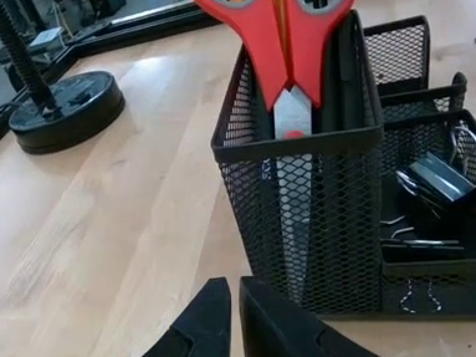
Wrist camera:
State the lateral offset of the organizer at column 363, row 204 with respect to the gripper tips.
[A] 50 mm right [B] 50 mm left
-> A
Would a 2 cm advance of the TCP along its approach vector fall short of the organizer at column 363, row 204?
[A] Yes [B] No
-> A
